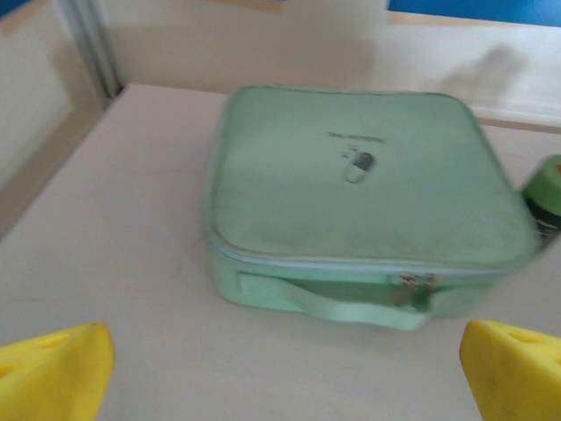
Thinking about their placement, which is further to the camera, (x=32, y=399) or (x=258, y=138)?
(x=258, y=138)

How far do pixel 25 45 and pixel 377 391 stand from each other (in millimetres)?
513

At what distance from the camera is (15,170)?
405mm

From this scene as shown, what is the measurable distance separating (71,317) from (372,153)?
0.30 metres

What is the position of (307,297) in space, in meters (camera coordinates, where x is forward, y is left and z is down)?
(0.261, -0.021, 0.065)

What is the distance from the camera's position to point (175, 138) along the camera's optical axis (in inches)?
17.72

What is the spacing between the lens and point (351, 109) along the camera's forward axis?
34.8 centimetres

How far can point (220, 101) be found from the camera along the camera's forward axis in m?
0.51

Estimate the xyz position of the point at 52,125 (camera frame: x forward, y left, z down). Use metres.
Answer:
(0.452, 0.298, -0.111)

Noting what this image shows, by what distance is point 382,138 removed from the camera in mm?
322

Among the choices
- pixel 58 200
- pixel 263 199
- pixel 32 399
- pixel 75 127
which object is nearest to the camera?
pixel 32 399

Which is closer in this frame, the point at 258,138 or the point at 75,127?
the point at 258,138

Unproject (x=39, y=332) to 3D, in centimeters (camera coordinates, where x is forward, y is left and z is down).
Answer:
(28.5, 19.9, 10.1)

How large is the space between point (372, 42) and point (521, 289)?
0.34m

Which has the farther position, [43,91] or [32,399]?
[43,91]

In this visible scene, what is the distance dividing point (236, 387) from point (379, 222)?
0.543ft

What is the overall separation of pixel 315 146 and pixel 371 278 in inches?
5.08

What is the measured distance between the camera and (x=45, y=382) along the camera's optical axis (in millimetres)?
70

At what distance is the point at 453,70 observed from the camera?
459mm

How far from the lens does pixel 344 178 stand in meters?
0.29

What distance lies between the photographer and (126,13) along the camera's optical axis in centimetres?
46.9

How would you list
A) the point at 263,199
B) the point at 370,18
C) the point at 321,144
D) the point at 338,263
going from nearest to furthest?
the point at 338,263, the point at 263,199, the point at 321,144, the point at 370,18

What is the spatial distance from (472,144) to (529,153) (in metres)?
0.20
